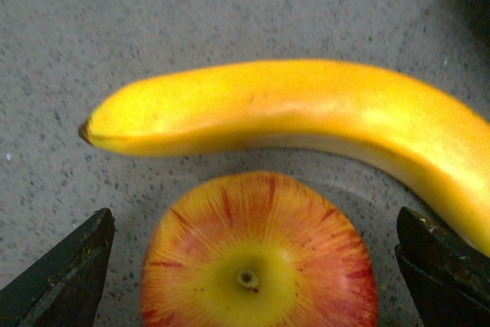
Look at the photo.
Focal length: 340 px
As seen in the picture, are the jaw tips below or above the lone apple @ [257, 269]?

Above

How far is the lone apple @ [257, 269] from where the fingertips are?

About 0.022 m

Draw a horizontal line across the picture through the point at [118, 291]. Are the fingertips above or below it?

Above

